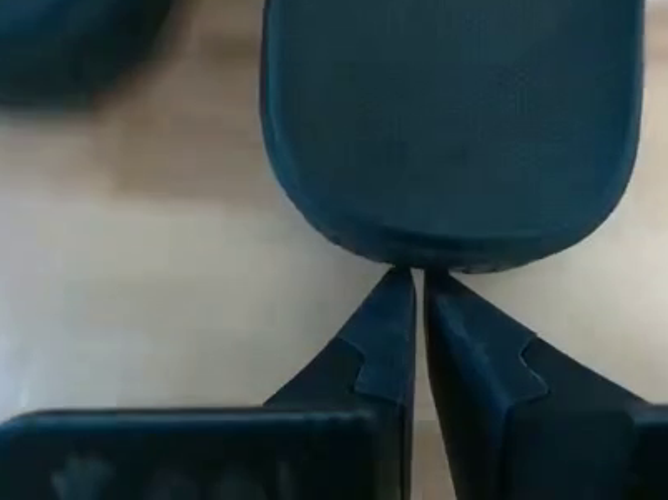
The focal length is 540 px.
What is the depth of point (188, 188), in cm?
12.8
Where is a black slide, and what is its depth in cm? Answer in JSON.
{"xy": [454, 15], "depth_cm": 10.0}
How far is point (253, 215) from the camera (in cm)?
12.7
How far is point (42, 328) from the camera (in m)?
0.123
